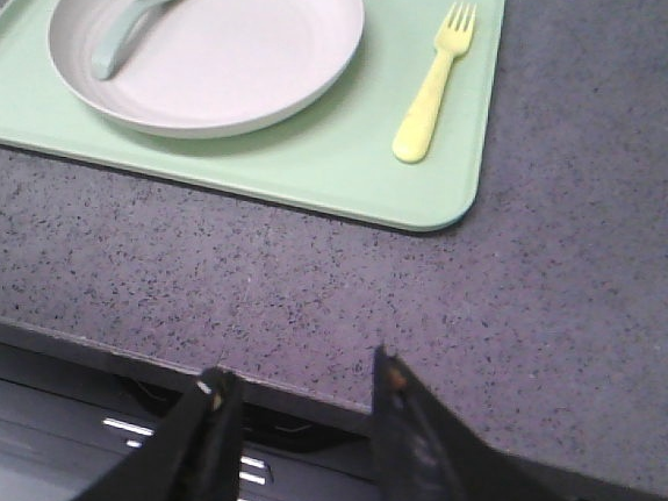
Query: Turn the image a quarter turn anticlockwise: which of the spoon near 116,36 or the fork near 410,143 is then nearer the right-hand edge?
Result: The fork
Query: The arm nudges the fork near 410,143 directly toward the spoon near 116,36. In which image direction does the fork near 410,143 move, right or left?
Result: Left
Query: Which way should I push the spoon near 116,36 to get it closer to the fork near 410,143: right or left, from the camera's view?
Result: Right
